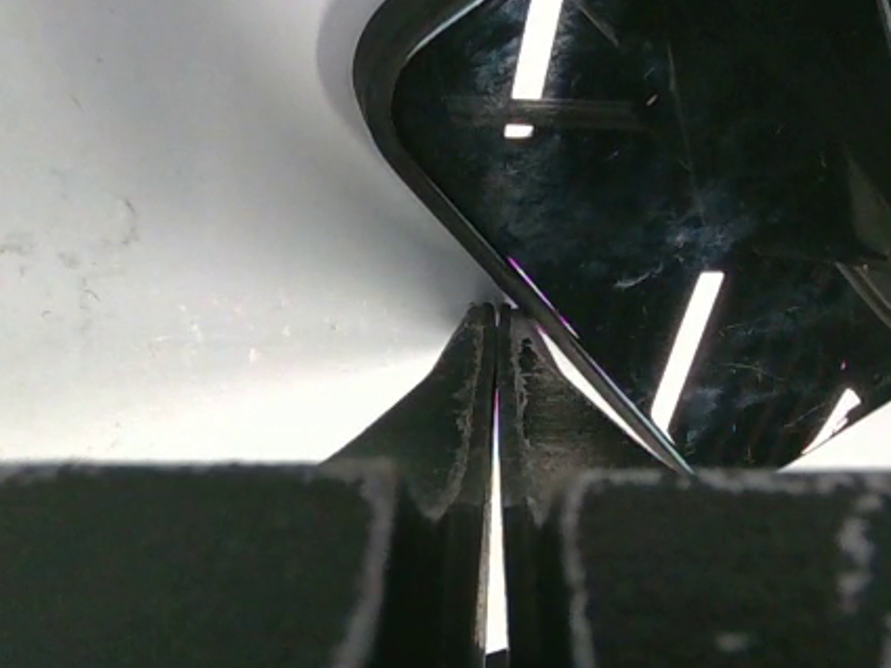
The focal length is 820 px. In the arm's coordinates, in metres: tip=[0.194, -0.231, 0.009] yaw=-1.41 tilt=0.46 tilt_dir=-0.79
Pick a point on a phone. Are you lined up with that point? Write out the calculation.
Phone: pixel (641, 87)
Where the gripper would land: (493, 313)
Offset right in the picture ≈ 0.019 m
Offset up in the picture ≈ 0.048 m
Picture right, in the arm's axes = (cos(yaw), sin(yaw)) = (cos(-1.41), sin(-1.41)) = (0.160, -0.987)
Picture up, in the arm's axes = (-sin(yaw), cos(yaw)) = (0.987, 0.160)
Move = offset right × picture right + offset up × picture up = 0.019 × (0.160, -0.987) + 0.048 × (0.987, 0.160) = (0.050, -0.011) m
New position = tip + move = (0.194, -0.231) + (0.050, -0.011) = (0.244, -0.242) m
Distance to move = √(0.050² + (-0.011)²) = 0.051 m
Lined up (within 0.02 m)? 0.051 ≥ 0.02, so no
